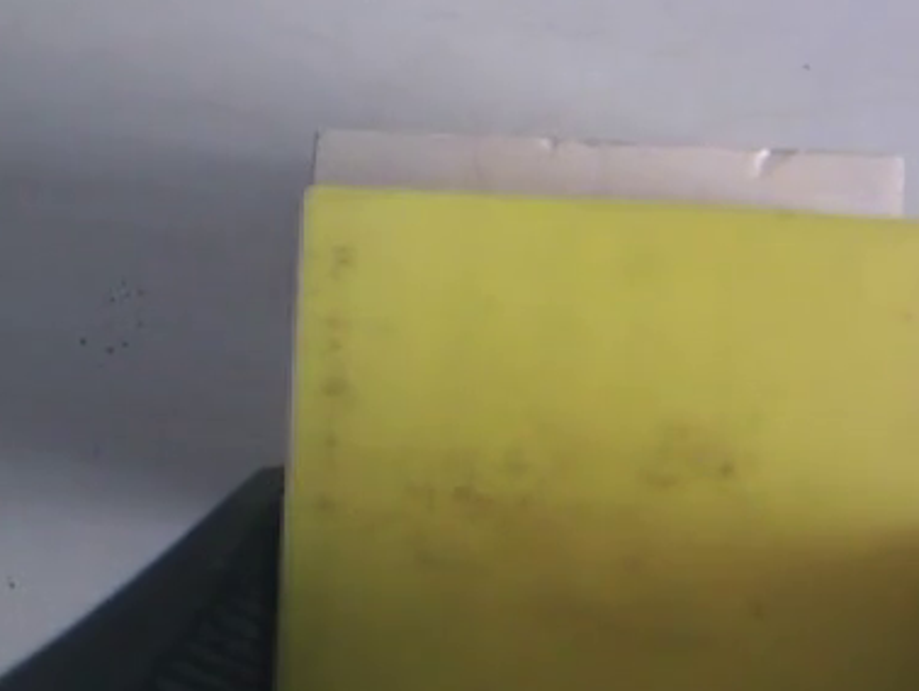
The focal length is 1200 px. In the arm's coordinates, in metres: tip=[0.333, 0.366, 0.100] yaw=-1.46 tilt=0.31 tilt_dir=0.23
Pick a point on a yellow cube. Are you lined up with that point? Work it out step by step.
Yellow cube: at (640, 509)
Going straight down, the gripper lands at: (627, 552)
Offset right in the picture ≈ 0.001 m
Offset up in the picture ≈ 0.010 m
Picture right, in the arm's axes = (cos(yaw), sin(yaw)) = (cos(-1.46), sin(-1.46)) = (0.111, -0.994)
Picture up, in the arm's axes = (-sin(yaw), cos(yaw)) = (0.994, 0.111)
Move = offset right × picture right + offset up × picture up = 0.001 × (0.111, -0.994) + 0.010 × (0.994, 0.111) = (0.010, 0.000) m
Goal = tip + move = (0.333, 0.366) + (0.010, 0.000) = (0.343, 0.366) m
Distance to move = √(0.010² + 0.000²) = 0.010 m
Lined up (within 0.02 m)? 0.010 < 0.02, so yes
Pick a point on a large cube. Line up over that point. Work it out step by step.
Large cube: at (604, 173)
Going straight down, the gripper lands at: (627, 552)
Offset right in the picture ≈ -0.004 m
Offset up in the picture ≈ 0.038 m
Picture right, in the arm's axes = (cos(yaw), sin(yaw)) = (cos(-1.46), sin(-1.46)) = (0.111, -0.994)
Picture up, in the arm's axes = (-sin(yaw), cos(yaw)) = (0.994, 0.111)
Move = offset right × picture right + offset up × picture up = -0.004 × (0.111, -0.994) + 0.038 × (0.994, 0.111) = (0.037, 0.008) m
Goal = tip + move = (0.333, 0.366) + (0.037, 0.008) = (0.370, 0.374) m
Distance to move = √(0.037² + 0.008²) = 0.038 m
Lined up before the move (within 0.02 m)? 0.038 ≥ 0.02, so no
